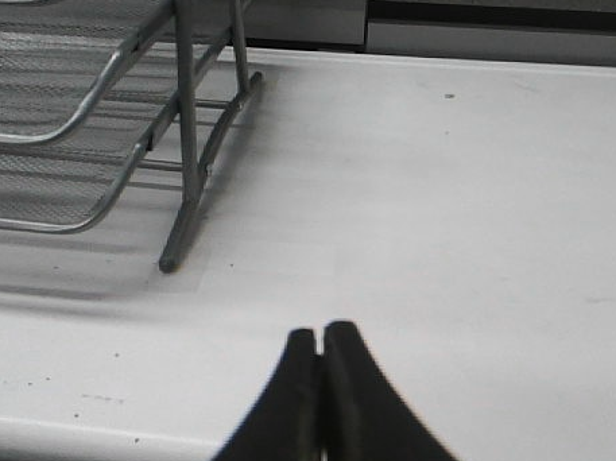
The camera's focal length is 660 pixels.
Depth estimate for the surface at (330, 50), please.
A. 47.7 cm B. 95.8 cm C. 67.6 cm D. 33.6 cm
C. 67.6 cm
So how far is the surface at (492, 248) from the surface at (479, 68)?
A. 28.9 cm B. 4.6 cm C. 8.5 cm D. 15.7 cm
A. 28.9 cm
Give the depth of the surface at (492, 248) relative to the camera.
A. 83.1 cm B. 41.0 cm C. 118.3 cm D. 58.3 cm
B. 41.0 cm
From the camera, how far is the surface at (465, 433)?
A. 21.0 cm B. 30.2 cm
B. 30.2 cm
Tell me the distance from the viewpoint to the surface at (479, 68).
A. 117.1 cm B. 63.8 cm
B. 63.8 cm
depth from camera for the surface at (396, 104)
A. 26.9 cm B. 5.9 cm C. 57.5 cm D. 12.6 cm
C. 57.5 cm
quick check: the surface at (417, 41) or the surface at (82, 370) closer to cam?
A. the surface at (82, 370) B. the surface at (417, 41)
A. the surface at (82, 370)
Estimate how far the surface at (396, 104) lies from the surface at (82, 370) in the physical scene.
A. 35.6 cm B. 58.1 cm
A. 35.6 cm
